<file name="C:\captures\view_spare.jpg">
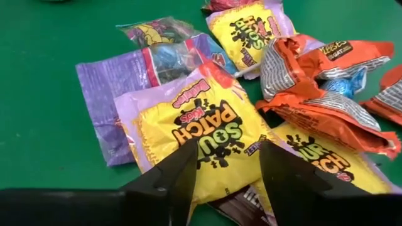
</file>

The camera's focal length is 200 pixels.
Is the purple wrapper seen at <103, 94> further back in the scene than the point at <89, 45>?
no
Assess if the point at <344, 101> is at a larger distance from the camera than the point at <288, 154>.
yes
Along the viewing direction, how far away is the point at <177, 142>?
10 centimetres
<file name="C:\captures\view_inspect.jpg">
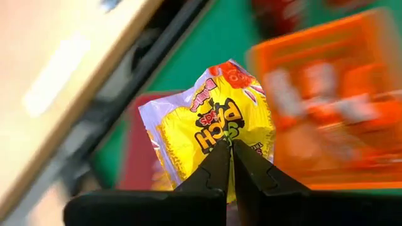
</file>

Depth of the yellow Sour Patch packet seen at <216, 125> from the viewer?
11 centimetres
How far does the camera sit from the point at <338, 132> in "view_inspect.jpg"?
20 centimetres
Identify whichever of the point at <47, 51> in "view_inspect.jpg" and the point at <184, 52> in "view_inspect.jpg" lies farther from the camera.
the point at <47, 51> in "view_inspect.jpg"
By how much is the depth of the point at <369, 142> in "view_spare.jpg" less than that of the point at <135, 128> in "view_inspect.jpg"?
16 centimetres
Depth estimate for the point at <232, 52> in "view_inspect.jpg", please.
30 centimetres
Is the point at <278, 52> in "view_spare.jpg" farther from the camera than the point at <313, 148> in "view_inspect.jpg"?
no
